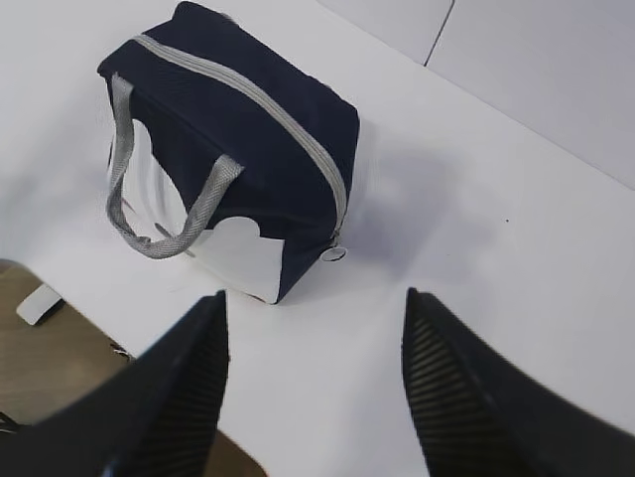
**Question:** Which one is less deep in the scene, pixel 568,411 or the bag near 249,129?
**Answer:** pixel 568,411

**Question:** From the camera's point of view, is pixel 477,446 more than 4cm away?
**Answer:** yes

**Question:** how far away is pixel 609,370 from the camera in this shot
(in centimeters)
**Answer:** 54.3cm

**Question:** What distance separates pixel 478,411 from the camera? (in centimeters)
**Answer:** 7.3cm

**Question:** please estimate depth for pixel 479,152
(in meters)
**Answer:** 0.681m

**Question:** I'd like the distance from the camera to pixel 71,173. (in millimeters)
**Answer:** 560mm

